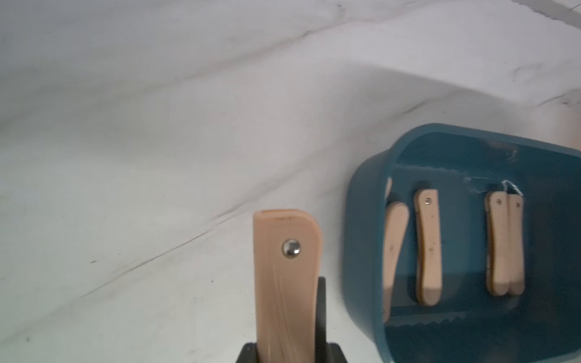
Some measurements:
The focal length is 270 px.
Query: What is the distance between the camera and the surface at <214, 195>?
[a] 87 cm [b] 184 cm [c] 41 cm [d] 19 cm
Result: [d]
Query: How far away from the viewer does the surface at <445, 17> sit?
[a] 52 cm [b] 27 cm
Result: [b]
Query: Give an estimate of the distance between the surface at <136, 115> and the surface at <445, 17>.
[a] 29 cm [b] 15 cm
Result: [a]
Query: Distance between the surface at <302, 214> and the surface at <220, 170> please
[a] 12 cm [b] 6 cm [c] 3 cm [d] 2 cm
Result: [a]
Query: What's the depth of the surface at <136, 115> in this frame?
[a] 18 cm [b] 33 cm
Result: [a]
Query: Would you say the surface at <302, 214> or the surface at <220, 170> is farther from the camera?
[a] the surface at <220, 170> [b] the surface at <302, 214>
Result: [a]
